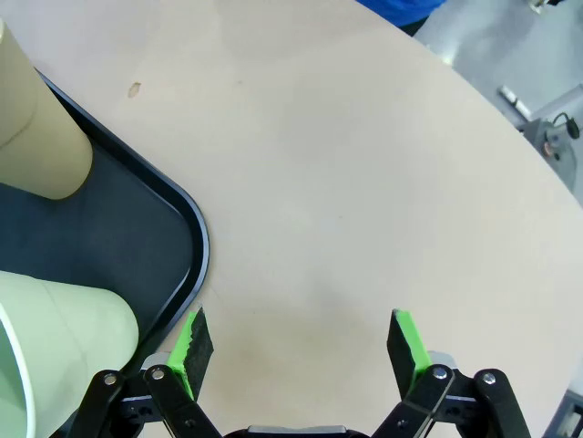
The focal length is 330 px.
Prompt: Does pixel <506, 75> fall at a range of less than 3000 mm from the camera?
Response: yes

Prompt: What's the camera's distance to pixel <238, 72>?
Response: Approximately 274 mm.

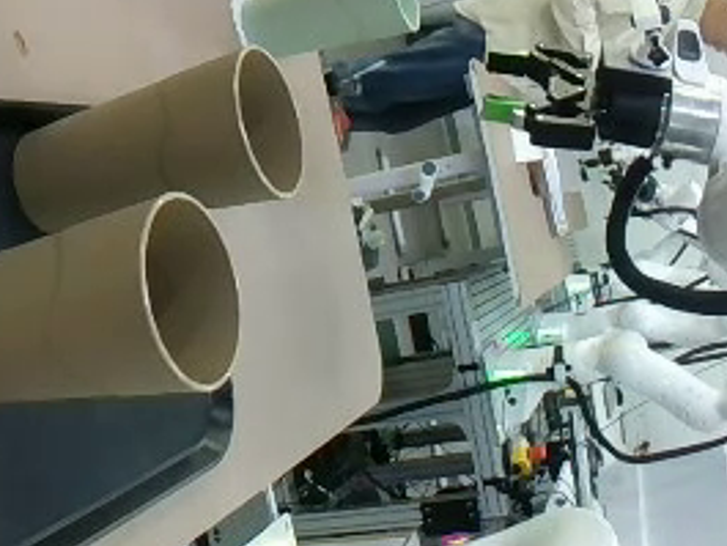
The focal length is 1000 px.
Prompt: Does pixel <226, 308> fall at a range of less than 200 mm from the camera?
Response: no

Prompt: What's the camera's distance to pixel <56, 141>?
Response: Approximately 538 mm.

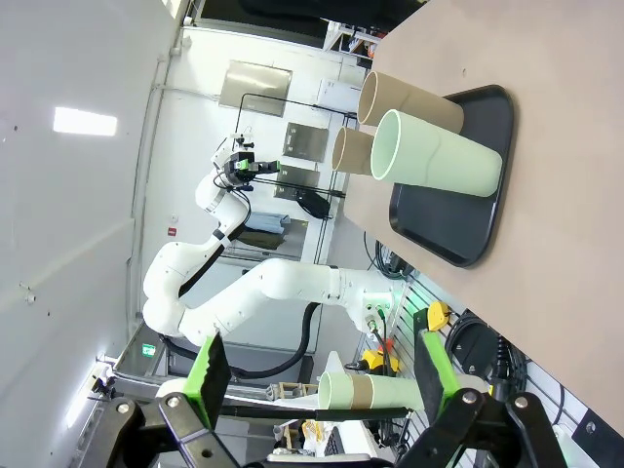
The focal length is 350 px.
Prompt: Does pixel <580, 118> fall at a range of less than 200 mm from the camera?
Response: no

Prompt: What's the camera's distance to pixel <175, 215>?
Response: Approximately 4151 mm.

